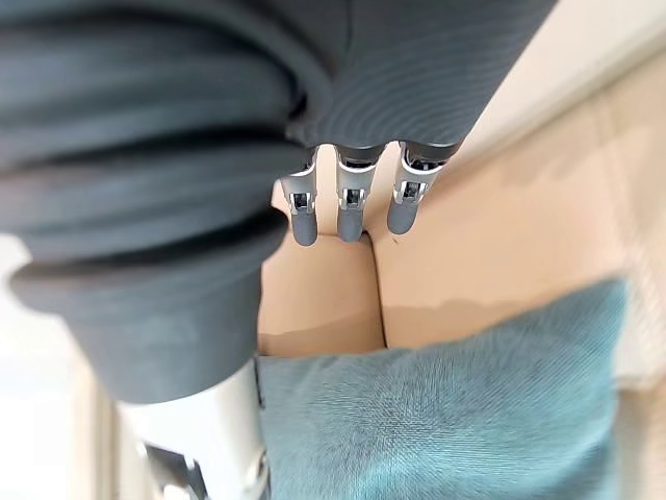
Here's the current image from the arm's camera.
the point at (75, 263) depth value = 4.9 centimetres
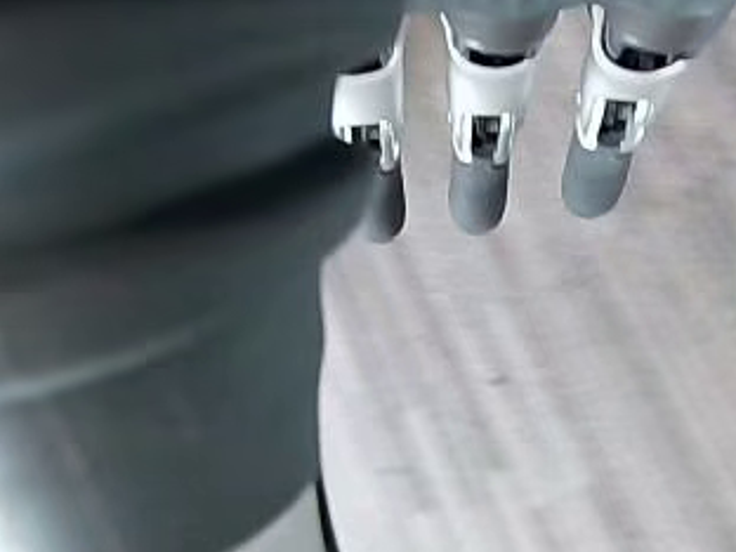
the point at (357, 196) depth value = 7.3 centimetres
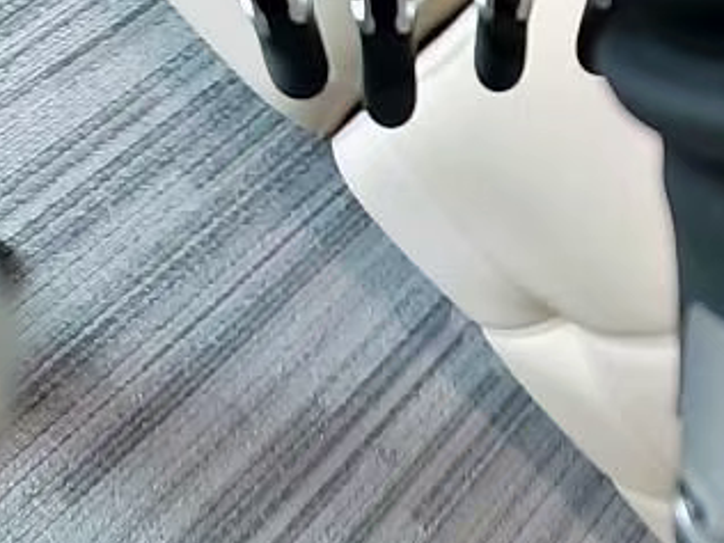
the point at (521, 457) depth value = 67.4 centimetres
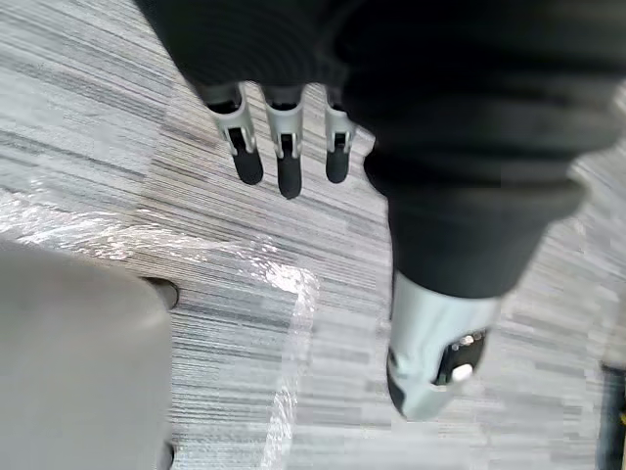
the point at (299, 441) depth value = 61.0 centimetres
